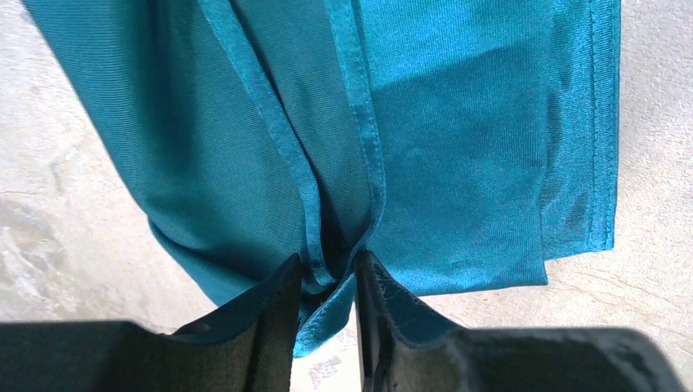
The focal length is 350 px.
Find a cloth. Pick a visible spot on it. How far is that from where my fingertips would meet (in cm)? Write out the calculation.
Where the fingertips would meet: pixel (333, 258), depth ≈ 14.8 cm
Cloth: pixel (328, 128), depth ≈ 12.6 cm
Forward = object depth − fingertip depth = 12.6 − 14.8 = -2.2 cm
Right of the fingertips ≈ -0.1 cm
Down from the fingertips ≈ -5.0 cm
Total distance = √(forward² + right² + down²) = √((-2.2)² + (-0.1)² + (-5.0)²) = 5.5 cm
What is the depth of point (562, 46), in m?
0.10
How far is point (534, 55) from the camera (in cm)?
10.7
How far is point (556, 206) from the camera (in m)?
0.13
